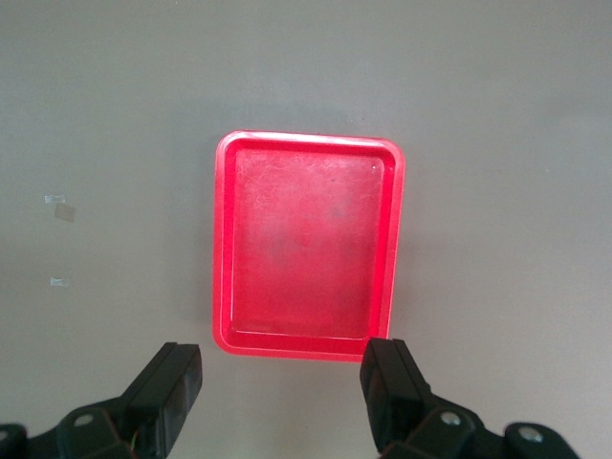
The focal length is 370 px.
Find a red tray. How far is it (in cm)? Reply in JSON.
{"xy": [309, 205], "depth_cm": 55.7}
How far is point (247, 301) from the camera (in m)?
0.58
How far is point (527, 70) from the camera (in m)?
0.52
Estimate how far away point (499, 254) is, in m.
0.56
